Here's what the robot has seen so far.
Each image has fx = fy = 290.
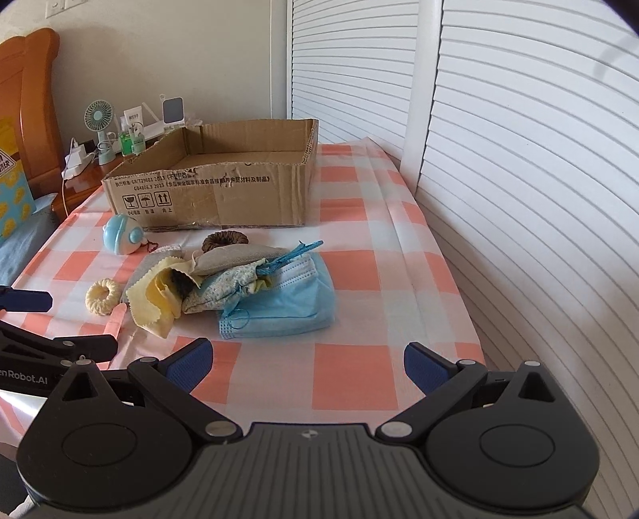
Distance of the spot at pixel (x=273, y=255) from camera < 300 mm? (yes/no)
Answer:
yes
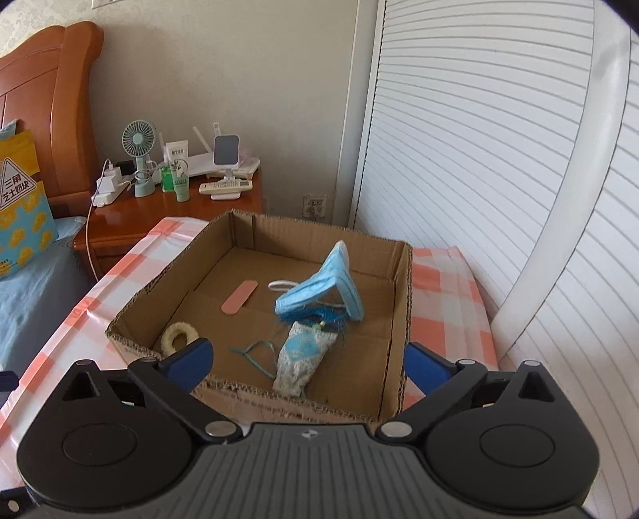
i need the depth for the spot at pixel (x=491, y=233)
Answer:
The camera is 407 mm from the spot at pixel (x=491, y=233).
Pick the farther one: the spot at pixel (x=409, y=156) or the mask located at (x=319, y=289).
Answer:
The spot at pixel (x=409, y=156) sits farther back.
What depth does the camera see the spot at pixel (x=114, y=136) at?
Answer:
Depth: 762 mm.
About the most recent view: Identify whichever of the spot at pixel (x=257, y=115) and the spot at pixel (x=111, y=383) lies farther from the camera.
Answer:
I think the spot at pixel (x=257, y=115).
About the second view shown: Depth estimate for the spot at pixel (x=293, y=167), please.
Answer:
Roughly 978 mm from the viewpoint.
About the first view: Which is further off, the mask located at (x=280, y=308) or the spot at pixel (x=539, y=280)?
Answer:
The spot at pixel (x=539, y=280) lies farther out.
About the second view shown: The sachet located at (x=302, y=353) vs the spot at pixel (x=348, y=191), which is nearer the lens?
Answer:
The sachet located at (x=302, y=353), by the look of it.
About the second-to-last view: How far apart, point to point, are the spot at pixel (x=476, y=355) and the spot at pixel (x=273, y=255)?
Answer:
Best guess: 186 mm.
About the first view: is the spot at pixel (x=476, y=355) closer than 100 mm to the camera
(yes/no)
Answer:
no
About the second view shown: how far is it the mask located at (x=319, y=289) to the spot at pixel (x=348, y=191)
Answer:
834 mm
